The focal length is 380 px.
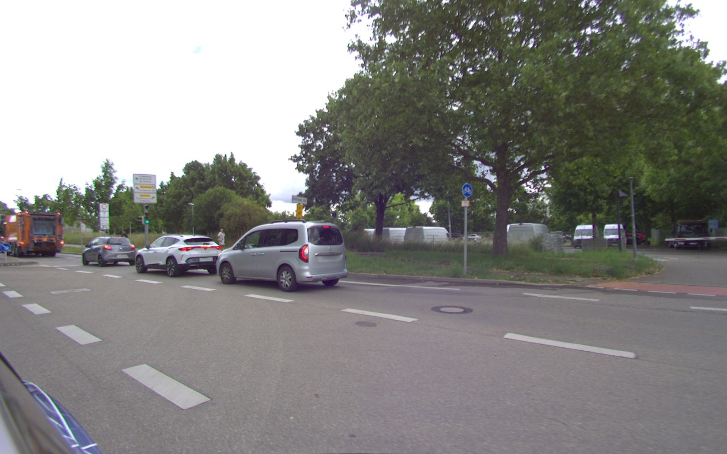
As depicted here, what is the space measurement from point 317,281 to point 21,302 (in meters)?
6.91

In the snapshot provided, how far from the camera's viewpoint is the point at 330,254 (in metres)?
9.82

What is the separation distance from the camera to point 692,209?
39626 mm

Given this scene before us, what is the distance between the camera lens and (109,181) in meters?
31.4

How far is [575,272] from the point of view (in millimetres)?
11984

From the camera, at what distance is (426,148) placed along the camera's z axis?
14453mm

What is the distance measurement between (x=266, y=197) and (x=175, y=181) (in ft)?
44.3

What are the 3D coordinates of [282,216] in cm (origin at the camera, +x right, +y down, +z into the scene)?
(-654, -73, 3261)

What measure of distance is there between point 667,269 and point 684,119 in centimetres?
600

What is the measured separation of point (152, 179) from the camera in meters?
28.6

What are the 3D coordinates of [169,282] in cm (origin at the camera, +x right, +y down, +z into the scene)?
(-635, 184, 1272)

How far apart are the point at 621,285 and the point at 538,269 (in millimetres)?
2868

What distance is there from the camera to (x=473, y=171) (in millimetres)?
22372

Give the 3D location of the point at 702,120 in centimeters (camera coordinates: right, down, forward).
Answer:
(1139, -337, 1249)

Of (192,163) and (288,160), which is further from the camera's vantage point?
(192,163)

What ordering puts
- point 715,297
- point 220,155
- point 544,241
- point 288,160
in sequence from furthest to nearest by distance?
point 220,155 > point 288,160 > point 544,241 > point 715,297

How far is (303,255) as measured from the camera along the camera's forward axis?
9.31 m

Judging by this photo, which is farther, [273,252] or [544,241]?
[544,241]

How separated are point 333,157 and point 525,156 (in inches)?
461

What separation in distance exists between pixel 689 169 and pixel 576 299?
123 feet

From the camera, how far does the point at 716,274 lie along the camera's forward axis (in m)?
12.3

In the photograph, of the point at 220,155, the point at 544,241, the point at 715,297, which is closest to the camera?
the point at 715,297
